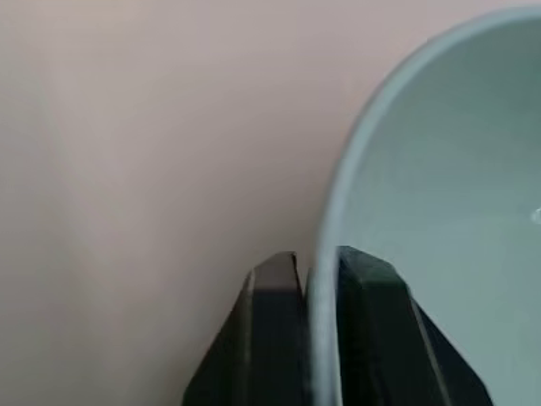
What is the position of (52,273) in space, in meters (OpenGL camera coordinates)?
(-0.052, -0.017, -0.128)

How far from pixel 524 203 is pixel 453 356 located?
0.077m

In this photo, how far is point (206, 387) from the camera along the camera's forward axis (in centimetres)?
6.2

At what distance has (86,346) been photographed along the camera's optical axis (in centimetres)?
12.0

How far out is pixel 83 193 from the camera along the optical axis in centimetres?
14.0

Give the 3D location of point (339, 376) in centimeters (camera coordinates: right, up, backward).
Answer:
(0.9, -2.3, -6.9)

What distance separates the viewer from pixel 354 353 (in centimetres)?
6.6

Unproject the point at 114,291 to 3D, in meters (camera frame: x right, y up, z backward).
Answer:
(-0.037, -0.021, -0.127)

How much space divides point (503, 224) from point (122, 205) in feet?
0.313

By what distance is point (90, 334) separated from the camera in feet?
0.398

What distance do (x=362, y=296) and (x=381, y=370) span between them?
11mm

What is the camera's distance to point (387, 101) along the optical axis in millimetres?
76

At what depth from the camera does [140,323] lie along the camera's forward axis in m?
0.124

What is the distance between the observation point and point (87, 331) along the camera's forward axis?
121mm

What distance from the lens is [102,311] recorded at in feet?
0.408
